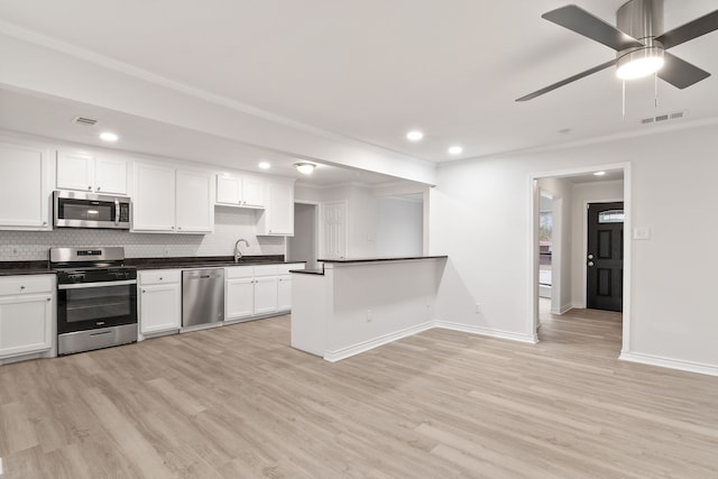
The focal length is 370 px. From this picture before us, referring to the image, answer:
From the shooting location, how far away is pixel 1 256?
417cm

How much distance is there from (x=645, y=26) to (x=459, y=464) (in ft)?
8.26

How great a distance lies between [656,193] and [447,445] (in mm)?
3502

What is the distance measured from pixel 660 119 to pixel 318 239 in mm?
5780

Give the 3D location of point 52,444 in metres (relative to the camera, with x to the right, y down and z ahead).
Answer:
(-1.92, 1.29, 2.31)

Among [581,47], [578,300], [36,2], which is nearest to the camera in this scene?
[36,2]

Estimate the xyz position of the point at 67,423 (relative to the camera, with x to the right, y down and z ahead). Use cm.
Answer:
(-203, 128, 257)

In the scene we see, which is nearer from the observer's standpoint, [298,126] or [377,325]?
[298,126]

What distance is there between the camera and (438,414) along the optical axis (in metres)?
2.73

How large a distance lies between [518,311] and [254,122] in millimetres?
3886

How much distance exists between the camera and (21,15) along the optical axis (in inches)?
78.4

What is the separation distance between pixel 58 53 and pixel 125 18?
2.15ft

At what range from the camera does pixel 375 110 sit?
338cm

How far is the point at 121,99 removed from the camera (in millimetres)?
2553

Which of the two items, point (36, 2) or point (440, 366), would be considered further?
point (440, 366)

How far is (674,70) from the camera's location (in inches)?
79.1

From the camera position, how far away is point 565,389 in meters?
3.18

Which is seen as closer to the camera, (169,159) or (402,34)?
(402,34)

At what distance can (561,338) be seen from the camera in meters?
4.91

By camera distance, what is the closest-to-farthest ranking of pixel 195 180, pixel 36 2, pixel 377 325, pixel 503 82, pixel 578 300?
pixel 36 2
pixel 503 82
pixel 377 325
pixel 195 180
pixel 578 300

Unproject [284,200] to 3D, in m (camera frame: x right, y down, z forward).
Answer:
(-1.34, -0.71, 6.63)

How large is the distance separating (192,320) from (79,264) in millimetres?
1521

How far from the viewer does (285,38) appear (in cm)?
222
